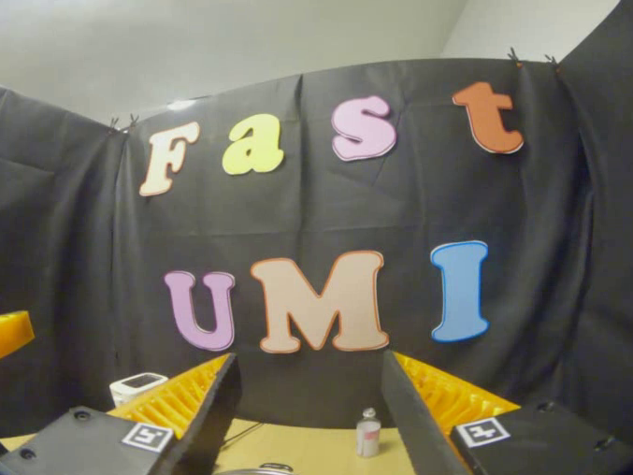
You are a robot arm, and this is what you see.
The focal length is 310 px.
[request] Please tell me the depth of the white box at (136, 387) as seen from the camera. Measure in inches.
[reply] 27.3
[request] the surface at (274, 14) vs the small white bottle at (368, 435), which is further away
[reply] surface at (274, 14)
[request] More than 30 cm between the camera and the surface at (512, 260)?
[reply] yes
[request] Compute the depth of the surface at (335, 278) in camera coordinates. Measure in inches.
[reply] 30.3
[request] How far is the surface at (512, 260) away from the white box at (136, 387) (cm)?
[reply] 115.9
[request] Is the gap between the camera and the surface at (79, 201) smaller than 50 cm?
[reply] no
